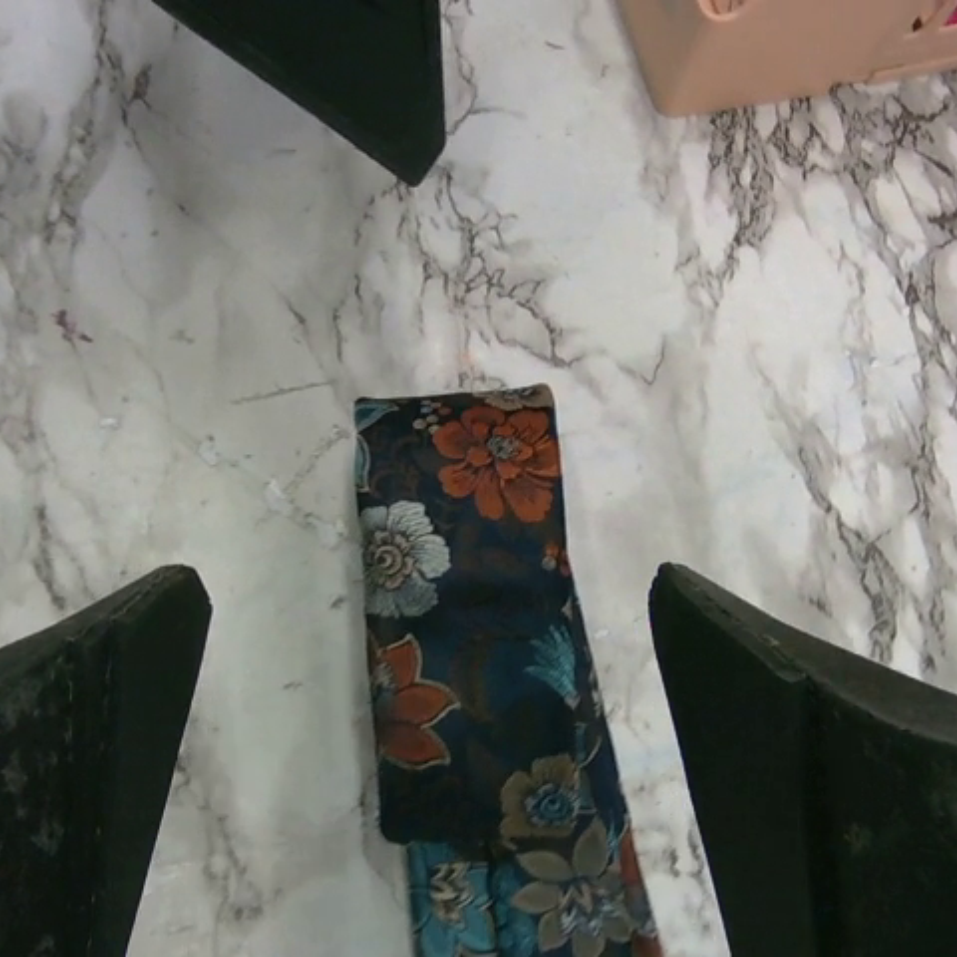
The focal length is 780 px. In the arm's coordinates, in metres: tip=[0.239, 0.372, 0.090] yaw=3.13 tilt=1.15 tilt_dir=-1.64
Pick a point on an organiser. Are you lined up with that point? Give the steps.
Organiser: pixel (714, 54)
Where the gripper would land, going straight down: (416, 600)
Gap right in the image ≈ 0.094 m
Gap up in the image ≈ 0.172 m
Image right, in the arm's axes = (cos(yaw), sin(yaw)) = (cos(3.13), sin(3.13)) = (-1.000, 0.012)
Image up, in the arm's axes = (-sin(yaw), cos(yaw)) = (-0.012, -1.000)
Move = gap right × image right + gap up × image up = 0.094 × (-1.000, 0.012) + 0.172 × (-0.012, -1.000) = (-0.096, -0.171) m
Target = tip + move = (0.239, 0.372) + (-0.096, -0.171) = (0.143, 0.201) m
Length of the move = √((-0.096)² + (-0.171)²) = 0.196 m
Lined up (within 0.02 m)? 0.196 ≥ 0.02, so no
